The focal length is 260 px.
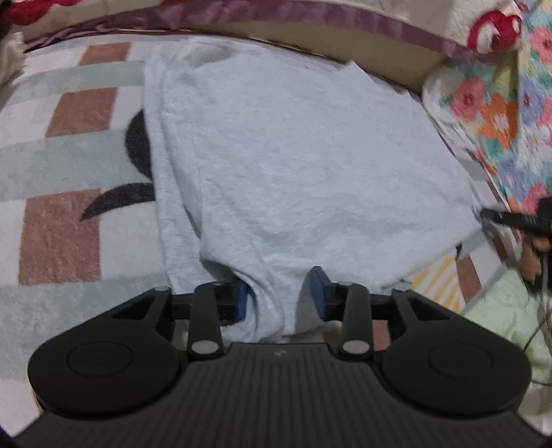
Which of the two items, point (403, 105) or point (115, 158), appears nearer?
point (115, 158)

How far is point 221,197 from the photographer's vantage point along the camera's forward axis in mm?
179

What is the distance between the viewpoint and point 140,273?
15.1 centimetres

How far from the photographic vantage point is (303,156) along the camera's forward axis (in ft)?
0.743

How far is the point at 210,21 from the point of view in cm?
33.3

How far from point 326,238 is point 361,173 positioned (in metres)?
0.088

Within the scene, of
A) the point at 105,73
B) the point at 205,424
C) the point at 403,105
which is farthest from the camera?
the point at 403,105

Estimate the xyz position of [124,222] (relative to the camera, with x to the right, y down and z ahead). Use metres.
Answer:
(-0.110, 0.006, 0.162)

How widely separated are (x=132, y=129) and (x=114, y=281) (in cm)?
13.5

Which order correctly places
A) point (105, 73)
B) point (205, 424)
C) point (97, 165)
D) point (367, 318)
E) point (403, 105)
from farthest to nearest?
point (403, 105) > point (105, 73) > point (97, 165) > point (367, 318) > point (205, 424)

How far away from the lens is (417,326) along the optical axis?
6.5cm

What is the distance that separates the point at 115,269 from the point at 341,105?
0.985 ft

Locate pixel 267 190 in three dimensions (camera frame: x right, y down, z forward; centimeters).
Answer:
(-0.8, -1.8, 19.7)

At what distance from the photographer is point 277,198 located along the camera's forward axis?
7.70 inches

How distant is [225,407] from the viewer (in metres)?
0.043

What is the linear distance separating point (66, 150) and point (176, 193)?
123 millimetres

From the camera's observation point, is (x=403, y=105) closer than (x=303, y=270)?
No

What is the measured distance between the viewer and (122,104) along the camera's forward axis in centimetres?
20.5

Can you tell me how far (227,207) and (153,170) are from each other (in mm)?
68

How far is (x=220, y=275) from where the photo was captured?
0.153 meters

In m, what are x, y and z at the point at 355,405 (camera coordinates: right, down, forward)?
(0.017, 0.041, 0.042)

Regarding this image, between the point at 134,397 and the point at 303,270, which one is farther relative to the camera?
the point at 303,270

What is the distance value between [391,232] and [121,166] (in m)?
0.241
